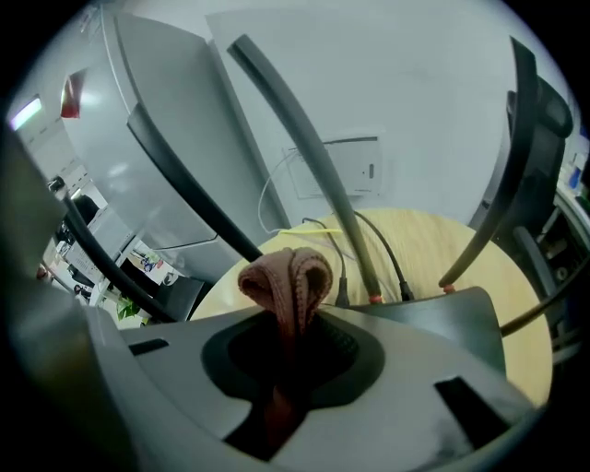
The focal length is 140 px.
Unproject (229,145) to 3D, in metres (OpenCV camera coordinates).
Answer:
(-0.283, -0.369, 0.493)

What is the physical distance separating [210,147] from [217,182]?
13.3 centimetres

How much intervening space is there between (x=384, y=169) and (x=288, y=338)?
510mm

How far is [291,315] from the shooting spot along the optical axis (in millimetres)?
78

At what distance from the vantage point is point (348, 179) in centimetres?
43.3

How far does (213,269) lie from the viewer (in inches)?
20.39

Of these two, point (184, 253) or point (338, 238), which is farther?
point (184, 253)

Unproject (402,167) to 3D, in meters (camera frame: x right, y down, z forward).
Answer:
(0.346, -0.213, 0.361)

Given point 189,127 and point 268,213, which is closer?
point 189,127

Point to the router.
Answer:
[442,318]

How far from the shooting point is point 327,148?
1.266ft

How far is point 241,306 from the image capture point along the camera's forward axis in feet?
0.61

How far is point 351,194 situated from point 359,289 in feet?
1.30

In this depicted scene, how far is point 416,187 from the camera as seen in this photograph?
387 millimetres

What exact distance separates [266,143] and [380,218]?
0.43m

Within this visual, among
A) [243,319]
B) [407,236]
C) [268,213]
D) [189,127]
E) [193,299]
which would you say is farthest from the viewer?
[268,213]

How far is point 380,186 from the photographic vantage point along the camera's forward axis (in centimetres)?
41.4

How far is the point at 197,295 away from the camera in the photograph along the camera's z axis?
0.50 meters
